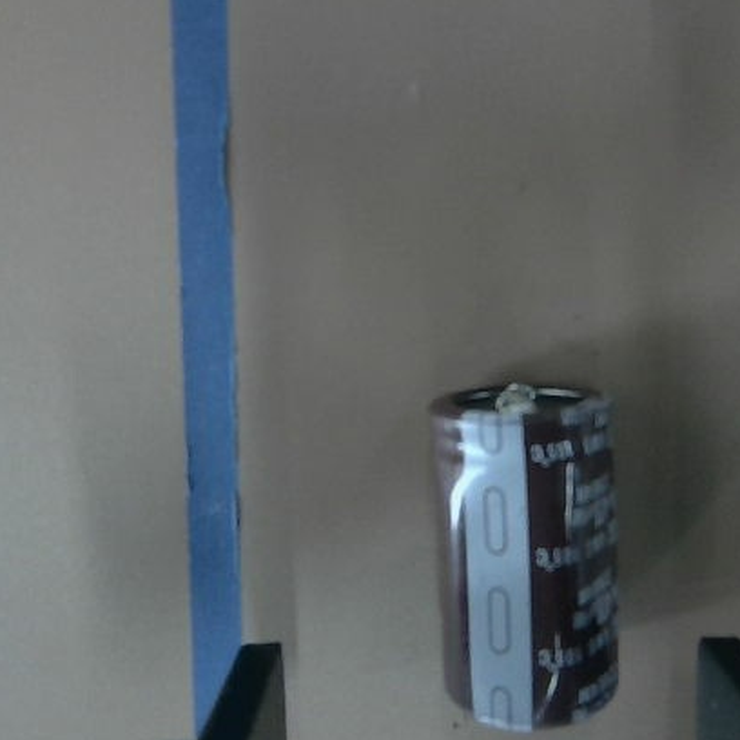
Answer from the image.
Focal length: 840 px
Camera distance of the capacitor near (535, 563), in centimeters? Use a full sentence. The range from the camera to the capacitor near (535, 563) is 12.8 centimeters.
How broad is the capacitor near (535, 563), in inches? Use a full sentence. Edge to edge, the capacitor near (535, 563) spans 1.1 inches.
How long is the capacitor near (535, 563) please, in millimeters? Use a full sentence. The longest side of the capacitor near (535, 563) is approximately 56 millimeters.
